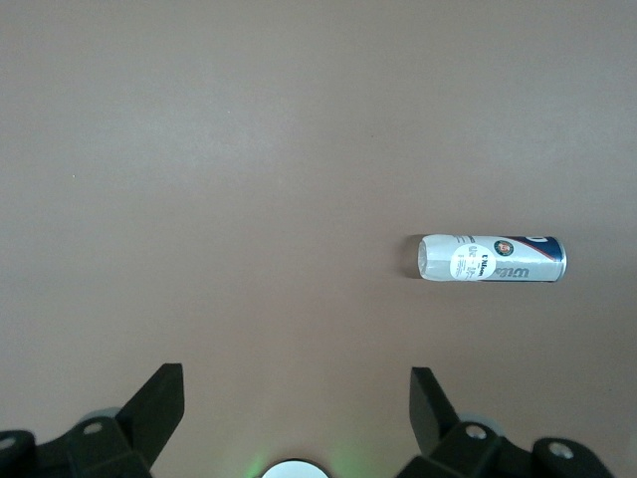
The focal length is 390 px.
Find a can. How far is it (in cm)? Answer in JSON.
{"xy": [448, 258], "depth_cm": 59.0}
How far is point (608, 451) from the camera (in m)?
0.718
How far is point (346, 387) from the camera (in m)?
0.707
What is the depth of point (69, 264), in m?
0.677
